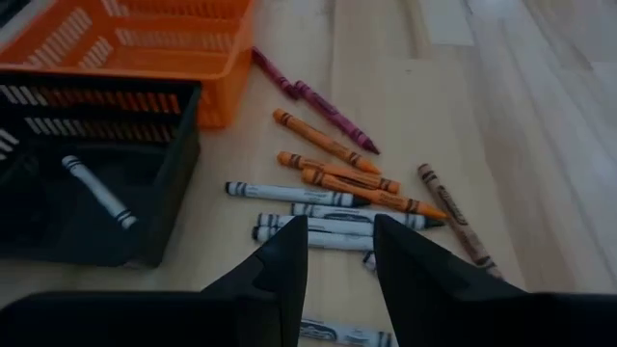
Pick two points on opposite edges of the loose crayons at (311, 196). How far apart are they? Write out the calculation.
True size ≈ 8.8 cm
Edges: (227, 189), (367, 201)
Size in pixels = √((367 − 227)² + (201 − 189)²) = 141 px
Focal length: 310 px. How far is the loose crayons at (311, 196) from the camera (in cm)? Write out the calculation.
Distance = focal length × true size ÷ size in pixels = 310 × 8.8 ÷ 141 = 19.3 cm
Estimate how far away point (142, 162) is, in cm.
21.5
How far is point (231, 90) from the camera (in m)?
0.216
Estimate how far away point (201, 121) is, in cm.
22.5
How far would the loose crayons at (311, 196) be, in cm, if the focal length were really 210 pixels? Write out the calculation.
Distance = focal length × true size ÷ size in pixels = 210 × 8.8 ÷ 141 = 13.1 cm
